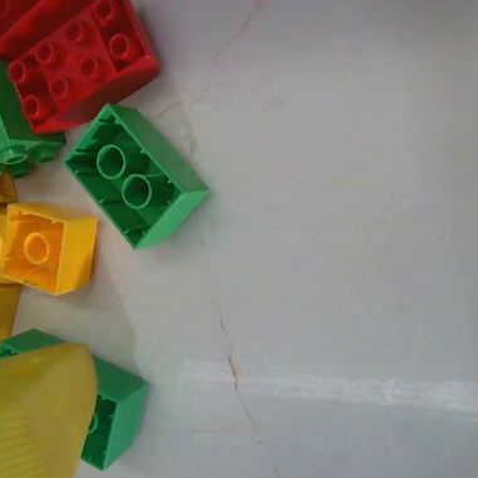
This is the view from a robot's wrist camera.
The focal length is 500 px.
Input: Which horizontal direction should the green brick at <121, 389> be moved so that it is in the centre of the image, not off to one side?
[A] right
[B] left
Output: [A]
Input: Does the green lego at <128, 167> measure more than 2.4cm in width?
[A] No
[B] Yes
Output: [B]
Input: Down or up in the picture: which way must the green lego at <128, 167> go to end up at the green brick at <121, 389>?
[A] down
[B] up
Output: [A]
